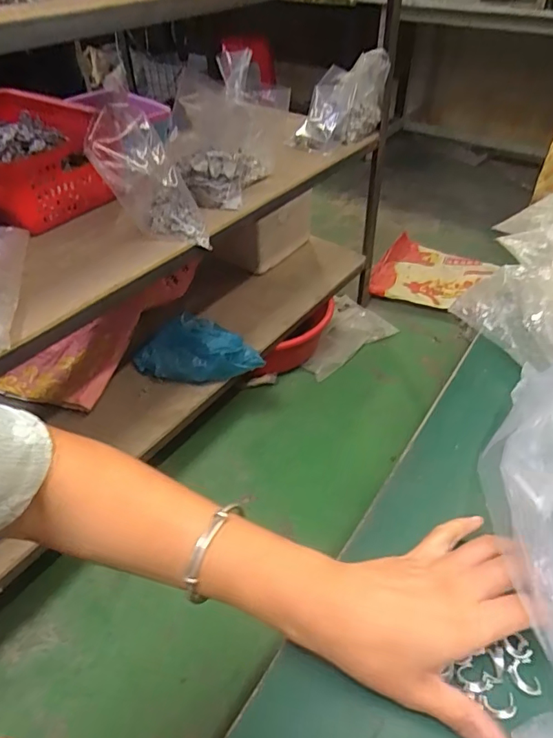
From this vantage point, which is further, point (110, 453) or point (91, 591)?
point (91, 591)

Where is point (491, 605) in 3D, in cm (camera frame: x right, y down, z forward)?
(11.4, 12.5, 26.0)

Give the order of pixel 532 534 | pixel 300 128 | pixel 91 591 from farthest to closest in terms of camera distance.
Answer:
pixel 300 128 → pixel 91 591 → pixel 532 534

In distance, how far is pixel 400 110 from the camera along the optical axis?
2396mm

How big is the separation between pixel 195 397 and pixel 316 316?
457mm

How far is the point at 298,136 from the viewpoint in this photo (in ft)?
4.02

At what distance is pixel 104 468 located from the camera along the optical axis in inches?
12.46

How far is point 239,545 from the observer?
0.962 feet

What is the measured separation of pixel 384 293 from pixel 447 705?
5.034 ft

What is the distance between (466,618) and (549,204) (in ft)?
1.93

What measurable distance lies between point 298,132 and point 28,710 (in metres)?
1.36

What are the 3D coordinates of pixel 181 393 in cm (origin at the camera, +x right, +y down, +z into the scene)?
(-22.5, 5.9, 115.6)

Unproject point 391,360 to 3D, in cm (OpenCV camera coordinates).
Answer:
(34.0, -2.6, 145.0)

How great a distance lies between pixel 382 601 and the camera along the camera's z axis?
0.27m

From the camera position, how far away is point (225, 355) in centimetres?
108.7

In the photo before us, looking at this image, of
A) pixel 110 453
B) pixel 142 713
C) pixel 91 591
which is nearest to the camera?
pixel 110 453

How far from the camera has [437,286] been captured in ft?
5.46

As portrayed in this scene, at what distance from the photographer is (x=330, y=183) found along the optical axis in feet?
6.82

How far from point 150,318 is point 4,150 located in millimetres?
505

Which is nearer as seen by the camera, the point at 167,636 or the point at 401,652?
the point at 401,652

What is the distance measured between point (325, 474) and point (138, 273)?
2.262ft

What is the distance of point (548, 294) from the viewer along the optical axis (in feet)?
1.44

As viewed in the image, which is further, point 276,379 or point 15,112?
point 276,379
